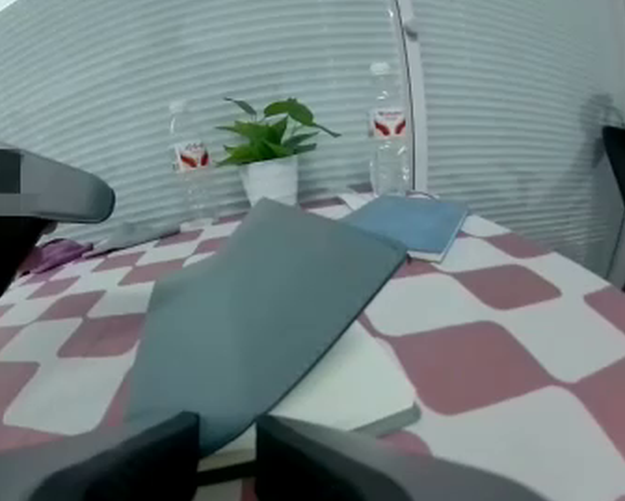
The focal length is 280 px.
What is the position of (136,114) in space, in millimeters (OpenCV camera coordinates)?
(-340, -292, 474)

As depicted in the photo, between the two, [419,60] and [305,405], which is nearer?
[305,405]

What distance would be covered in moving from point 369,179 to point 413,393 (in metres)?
0.56

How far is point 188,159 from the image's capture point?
0.44 m

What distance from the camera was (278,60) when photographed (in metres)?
0.51

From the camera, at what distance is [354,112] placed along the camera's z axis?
582mm

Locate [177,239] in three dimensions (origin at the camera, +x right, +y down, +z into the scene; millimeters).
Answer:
(-229, -23, 445)

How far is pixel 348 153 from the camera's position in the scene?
0.61m

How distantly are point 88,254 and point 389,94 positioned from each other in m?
0.62

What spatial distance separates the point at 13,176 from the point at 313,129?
1.603 ft

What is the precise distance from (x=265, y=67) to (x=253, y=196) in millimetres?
271

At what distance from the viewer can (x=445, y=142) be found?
64.9 cm

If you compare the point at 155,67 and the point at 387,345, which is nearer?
the point at 387,345

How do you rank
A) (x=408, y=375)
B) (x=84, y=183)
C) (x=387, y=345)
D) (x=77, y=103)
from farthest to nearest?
(x=77, y=103) → (x=387, y=345) → (x=408, y=375) → (x=84, y=183)

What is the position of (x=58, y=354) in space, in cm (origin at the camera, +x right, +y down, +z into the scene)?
(-21.3, 8.9, 16.6)

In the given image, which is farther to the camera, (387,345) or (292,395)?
(387,345)

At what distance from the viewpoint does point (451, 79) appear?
1.977ft

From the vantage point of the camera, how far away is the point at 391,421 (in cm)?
12.3

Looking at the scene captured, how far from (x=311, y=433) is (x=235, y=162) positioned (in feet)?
1.46

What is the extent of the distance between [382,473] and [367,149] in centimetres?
62.2

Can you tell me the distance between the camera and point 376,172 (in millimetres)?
519

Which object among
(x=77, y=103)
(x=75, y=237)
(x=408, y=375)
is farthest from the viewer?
(x=75, y=237)

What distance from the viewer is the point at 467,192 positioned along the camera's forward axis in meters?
0.71
